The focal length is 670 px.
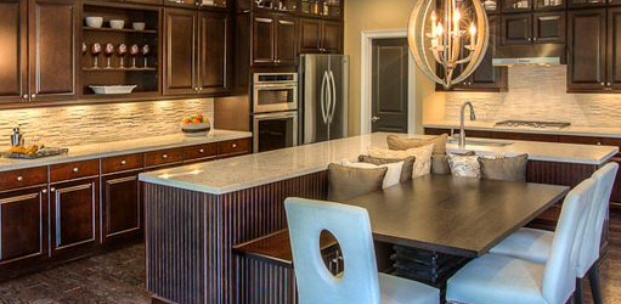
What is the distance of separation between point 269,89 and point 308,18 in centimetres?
103

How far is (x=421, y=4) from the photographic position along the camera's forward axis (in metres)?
4.07

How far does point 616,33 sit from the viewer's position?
691 centimetres

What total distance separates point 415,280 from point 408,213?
0.42 meters

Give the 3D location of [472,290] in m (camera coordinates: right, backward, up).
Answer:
(0.75, -3.11, -0.64)

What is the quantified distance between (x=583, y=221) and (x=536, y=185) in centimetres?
116

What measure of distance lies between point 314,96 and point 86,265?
343 cm

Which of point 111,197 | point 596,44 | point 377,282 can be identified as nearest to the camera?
point 377,282

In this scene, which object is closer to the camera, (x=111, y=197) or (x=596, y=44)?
(x=111, y=197)

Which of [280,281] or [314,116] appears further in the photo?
[314,116]

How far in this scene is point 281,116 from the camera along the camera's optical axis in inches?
291

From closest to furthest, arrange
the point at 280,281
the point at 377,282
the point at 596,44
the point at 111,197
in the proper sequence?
1. the point at 377,282
2. the point at 280,281
3. the point at 111,197
4. the point at 596,44

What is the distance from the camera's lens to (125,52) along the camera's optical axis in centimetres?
629

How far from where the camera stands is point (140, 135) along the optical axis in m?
6.72

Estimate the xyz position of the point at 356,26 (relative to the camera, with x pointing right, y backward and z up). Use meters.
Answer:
(0.56, -8.21, 1.53)

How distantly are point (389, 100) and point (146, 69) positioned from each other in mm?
3026

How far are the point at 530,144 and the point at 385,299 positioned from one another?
3409mm

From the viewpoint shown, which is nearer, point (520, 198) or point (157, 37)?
point (520, 198)

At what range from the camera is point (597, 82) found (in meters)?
7.13

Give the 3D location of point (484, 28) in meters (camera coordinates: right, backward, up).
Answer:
(1.05, -4.06, 0.74)

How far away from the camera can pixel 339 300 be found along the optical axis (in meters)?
2.78

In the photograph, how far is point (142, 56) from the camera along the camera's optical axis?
6.48m

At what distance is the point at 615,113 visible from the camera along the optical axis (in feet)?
24.3
